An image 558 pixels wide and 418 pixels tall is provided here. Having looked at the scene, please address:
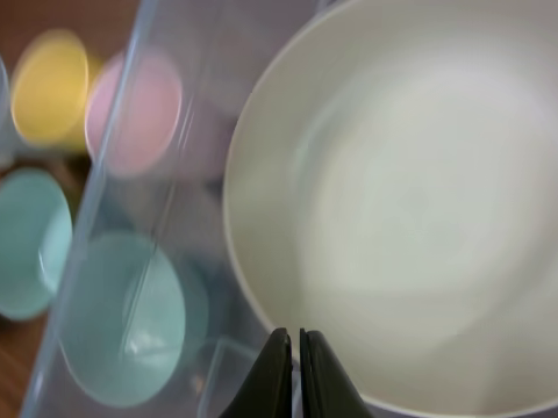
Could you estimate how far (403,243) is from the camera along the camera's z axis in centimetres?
19.1

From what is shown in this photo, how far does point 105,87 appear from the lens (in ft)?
0.82

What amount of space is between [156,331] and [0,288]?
15.6cm

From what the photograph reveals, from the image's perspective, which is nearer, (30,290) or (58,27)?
(30,290)

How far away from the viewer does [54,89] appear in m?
0.28

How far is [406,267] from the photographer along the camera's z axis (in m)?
0.19

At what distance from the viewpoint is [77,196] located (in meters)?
0.33

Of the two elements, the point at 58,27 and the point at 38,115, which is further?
the point at 58,27

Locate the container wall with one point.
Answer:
(134, 116)

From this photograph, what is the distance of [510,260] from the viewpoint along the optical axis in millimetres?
169

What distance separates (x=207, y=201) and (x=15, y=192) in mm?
182

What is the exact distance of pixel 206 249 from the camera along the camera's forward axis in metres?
0.29

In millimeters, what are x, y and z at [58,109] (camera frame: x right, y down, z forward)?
(-154, -70, 275)

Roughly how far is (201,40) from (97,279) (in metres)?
0.22

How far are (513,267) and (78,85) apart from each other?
288 mm

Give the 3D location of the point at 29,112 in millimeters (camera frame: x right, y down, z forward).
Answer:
(-180, -71, 285)

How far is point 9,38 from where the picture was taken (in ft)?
1.44

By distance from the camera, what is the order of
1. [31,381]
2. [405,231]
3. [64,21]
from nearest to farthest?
[405,231] → [31,381] → [64,21]
